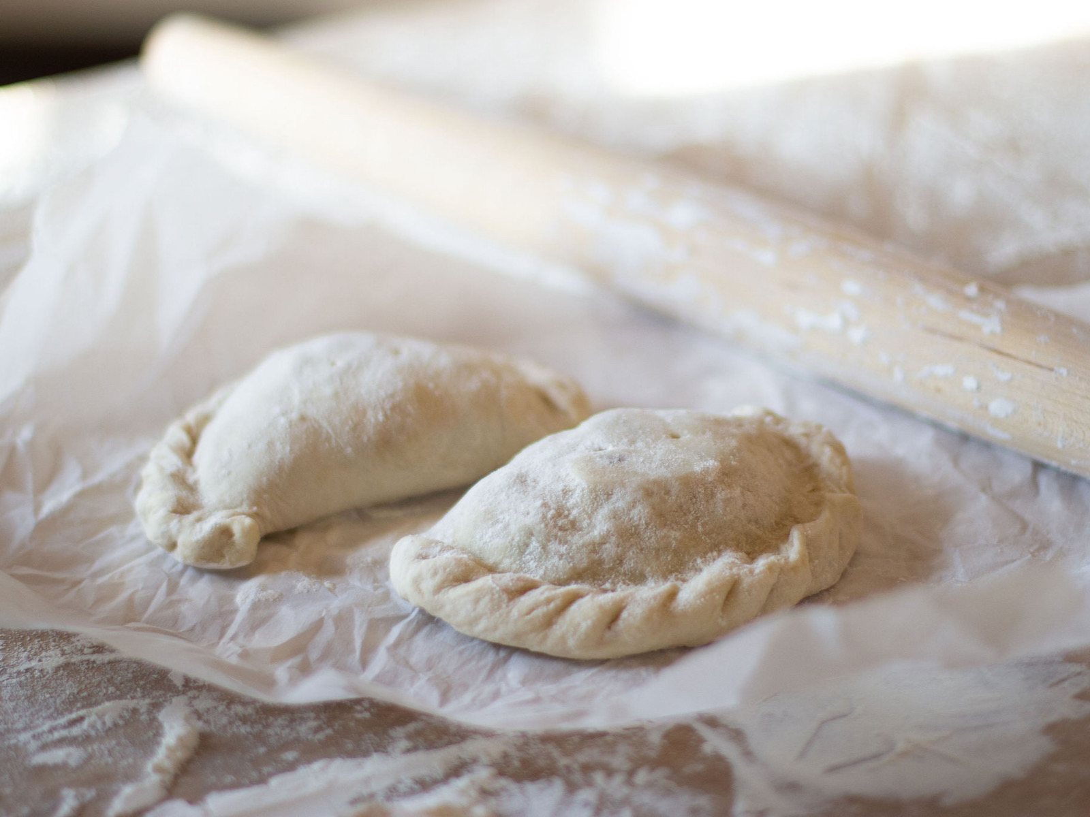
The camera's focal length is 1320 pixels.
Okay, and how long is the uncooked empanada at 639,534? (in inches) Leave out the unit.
4.8
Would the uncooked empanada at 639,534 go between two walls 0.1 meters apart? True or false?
true
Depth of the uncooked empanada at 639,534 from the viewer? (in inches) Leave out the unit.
13.6
